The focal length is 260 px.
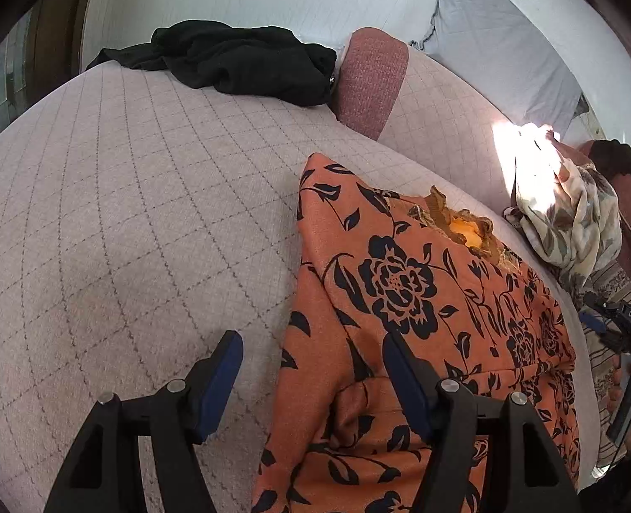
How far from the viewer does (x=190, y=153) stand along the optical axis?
194 mm

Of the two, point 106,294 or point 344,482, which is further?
point 106,294

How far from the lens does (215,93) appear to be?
28.0 cm

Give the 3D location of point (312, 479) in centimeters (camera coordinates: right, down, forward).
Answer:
(-0.1, 9.4, 7.9)

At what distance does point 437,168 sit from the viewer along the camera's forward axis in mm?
461

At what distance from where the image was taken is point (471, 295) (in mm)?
200

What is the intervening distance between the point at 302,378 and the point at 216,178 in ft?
0.527

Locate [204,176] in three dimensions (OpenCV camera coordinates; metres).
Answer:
(-0.087, -0.064, 0.185)

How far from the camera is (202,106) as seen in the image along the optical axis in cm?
24.9

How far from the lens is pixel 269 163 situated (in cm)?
22.6

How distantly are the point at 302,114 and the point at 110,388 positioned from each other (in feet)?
1.229

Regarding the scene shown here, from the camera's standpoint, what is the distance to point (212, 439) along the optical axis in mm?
88

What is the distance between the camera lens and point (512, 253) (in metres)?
0.328

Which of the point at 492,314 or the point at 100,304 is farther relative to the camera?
the point at 492,314

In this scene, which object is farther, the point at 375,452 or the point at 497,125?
the point at 497,125

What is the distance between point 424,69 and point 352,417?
55.6 centimetres

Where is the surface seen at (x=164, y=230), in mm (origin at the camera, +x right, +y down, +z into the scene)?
(-96, -17, 143)

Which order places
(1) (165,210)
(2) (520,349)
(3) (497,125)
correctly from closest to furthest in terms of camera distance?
1. (1) (165,210)
2. (2) (520,349)
3. (3) (497,125)

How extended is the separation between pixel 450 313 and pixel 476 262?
0.105 m

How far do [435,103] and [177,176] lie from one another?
0.469 metres

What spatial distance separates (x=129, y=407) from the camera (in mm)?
59

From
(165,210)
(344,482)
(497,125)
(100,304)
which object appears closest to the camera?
(344,482)

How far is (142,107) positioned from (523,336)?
19.57 inches
